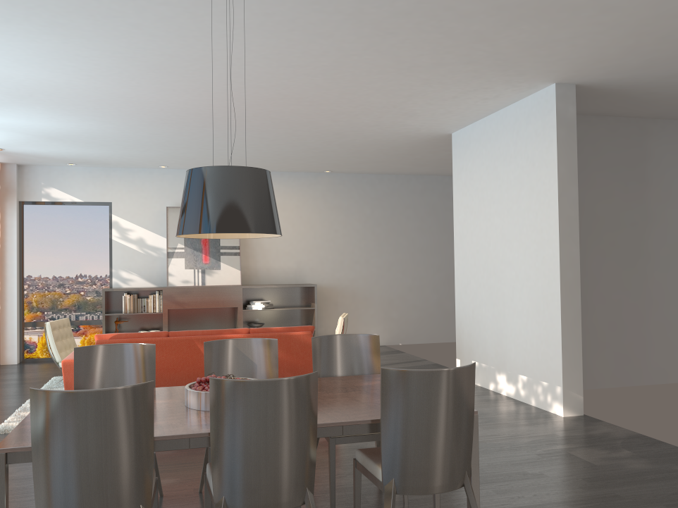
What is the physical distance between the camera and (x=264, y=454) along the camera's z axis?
261cm

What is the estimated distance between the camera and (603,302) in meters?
7.23

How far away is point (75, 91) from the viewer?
233 inches

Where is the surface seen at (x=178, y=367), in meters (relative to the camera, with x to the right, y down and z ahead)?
(-1.51, 1.07, 5.86)

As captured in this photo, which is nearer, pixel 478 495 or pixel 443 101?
pixel 478 495

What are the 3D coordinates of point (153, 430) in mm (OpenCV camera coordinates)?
(-771, 734, 2587)

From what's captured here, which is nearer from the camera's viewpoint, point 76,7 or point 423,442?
point 423,442

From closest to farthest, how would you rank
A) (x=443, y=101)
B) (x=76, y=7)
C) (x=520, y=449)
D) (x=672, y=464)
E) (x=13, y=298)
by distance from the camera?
1. (x=76, y=7)
2. (x=672, y=464)
3. (x=520, y=449)
4. (x=443, y=101)
5. (x=13, y=298)

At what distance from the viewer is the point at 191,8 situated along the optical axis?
410 cm

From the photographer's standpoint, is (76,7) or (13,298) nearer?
(76,7)

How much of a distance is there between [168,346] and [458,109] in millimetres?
3944

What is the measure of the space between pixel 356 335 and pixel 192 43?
8.28 ft

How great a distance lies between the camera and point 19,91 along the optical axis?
5.90 metres

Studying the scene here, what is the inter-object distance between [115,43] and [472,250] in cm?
465

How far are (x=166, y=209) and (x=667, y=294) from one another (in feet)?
24.5

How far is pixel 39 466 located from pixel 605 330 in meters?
6.39

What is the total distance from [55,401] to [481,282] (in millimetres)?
5701

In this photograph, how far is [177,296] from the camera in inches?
388

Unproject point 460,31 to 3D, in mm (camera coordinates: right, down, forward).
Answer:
(892, -1634, 4594)

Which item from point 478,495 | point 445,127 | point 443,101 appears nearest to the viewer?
point 478,495

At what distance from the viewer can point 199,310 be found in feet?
32.7

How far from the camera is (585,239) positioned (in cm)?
719

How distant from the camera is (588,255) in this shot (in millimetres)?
7188
